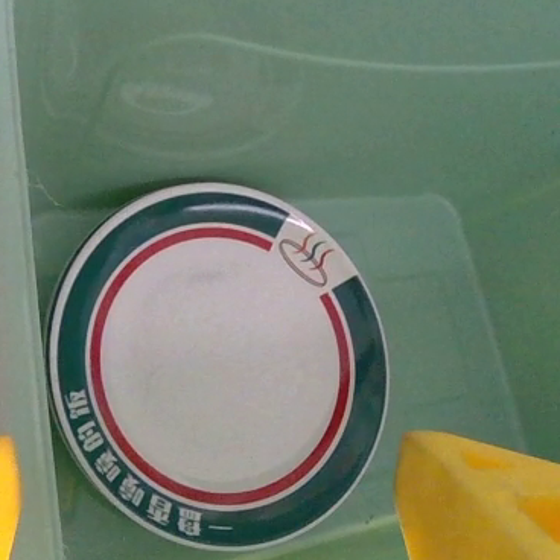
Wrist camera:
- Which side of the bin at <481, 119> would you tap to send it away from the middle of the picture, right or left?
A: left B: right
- A
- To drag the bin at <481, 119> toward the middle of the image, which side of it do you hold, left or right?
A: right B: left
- B
